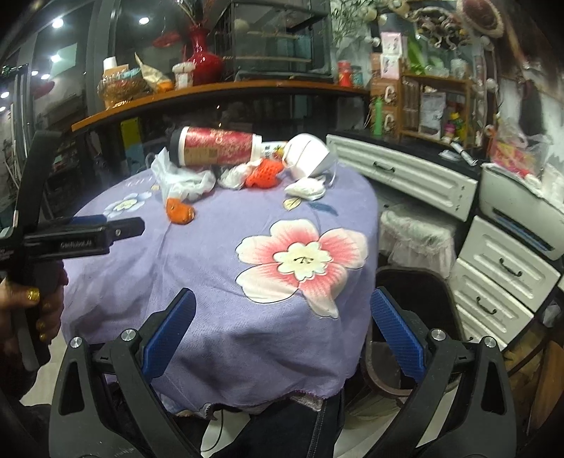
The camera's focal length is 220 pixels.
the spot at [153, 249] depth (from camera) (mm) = 262
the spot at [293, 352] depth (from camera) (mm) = 190
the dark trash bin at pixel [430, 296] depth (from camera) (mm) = 413
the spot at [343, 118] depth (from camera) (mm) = 1429
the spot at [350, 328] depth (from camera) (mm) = 251
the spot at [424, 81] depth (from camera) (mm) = 646
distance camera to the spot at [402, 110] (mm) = 862
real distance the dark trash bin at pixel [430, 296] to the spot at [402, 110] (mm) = 919
